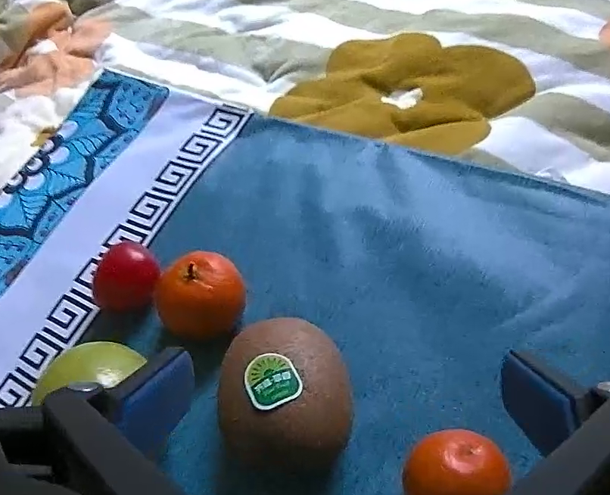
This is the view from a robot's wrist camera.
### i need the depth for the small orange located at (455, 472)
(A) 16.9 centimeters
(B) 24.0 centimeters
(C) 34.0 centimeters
(A) 16.9 centimeters

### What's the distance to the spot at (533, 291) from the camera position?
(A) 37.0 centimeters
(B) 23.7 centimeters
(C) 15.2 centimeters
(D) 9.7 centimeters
(B) 23.7 centimeters

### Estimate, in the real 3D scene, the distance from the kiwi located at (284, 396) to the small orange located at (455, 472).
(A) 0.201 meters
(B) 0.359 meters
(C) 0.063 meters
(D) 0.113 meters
(C) 0.063 meters

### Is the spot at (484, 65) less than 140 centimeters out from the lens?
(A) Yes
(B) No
(A) Yes

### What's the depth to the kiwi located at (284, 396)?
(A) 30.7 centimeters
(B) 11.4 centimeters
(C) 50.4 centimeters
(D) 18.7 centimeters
(D) 18.7 centimeters

